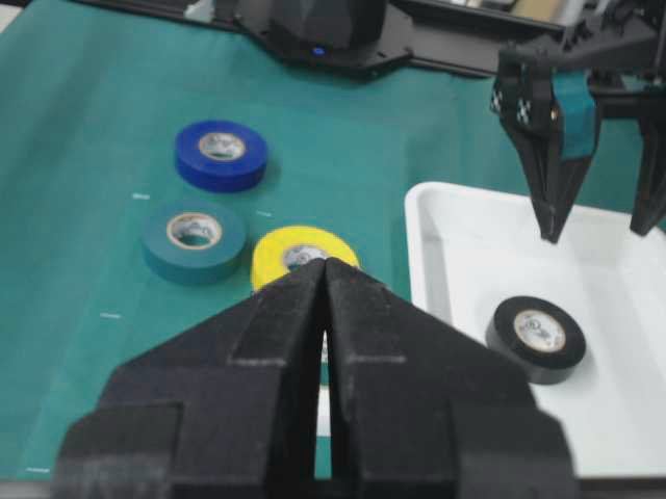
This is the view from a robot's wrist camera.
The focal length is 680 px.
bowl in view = False.
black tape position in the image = (506, 335)
